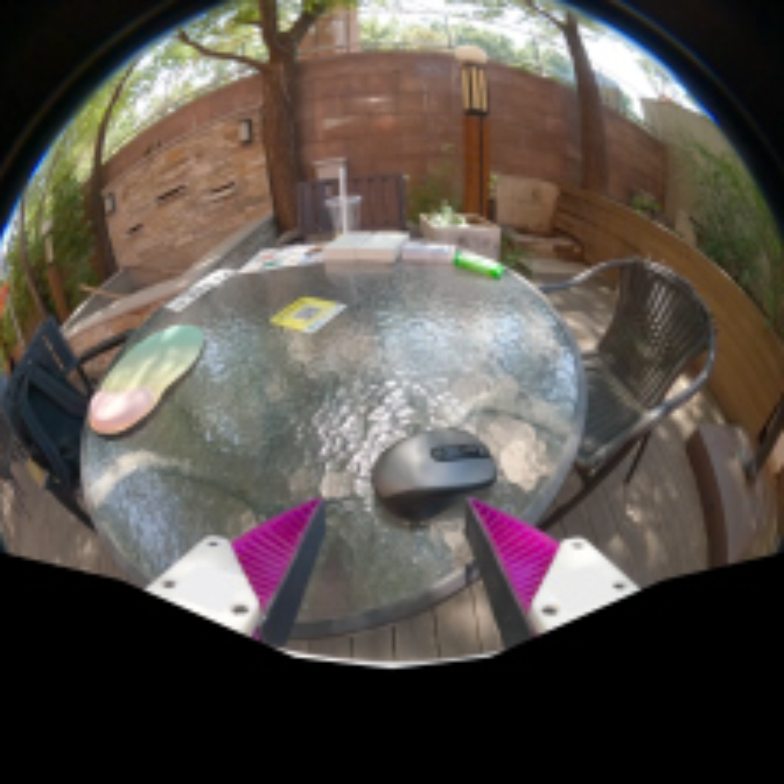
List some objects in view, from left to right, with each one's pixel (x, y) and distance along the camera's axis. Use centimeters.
1. yellow card: [306, 313], 42.9 cm
2. white book: [344, 246], 56.9 cm
3. metal patio chair: [383, 197], 112.9 cm
4. white book: [383, 246], 55.7 cm
5. white book: [414, 250], 55.9 cm
6. black computer mouse: [421, 474], 20.8 cm
7. green highlighter: [467, 260], 51.8 cm
8. stone planter: [477, 236], 163.0 cm

